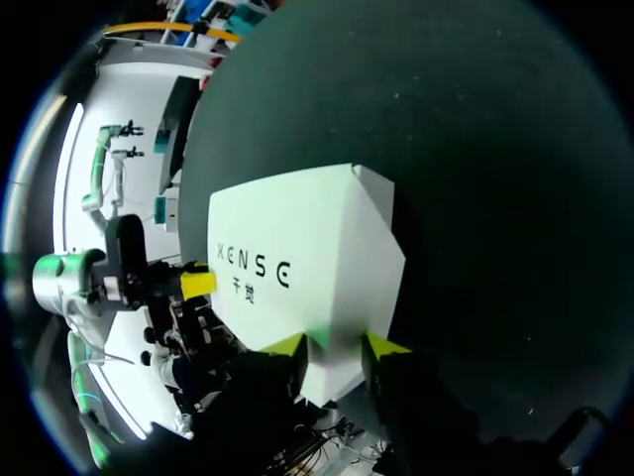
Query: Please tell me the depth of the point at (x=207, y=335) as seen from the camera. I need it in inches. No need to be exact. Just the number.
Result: 77
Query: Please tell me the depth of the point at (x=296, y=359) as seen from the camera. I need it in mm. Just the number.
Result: 85
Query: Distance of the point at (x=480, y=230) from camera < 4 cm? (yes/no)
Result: no
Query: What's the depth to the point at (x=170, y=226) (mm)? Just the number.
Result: 2056
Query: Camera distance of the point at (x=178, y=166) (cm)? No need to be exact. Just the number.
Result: 88
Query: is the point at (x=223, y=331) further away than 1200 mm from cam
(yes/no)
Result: yes
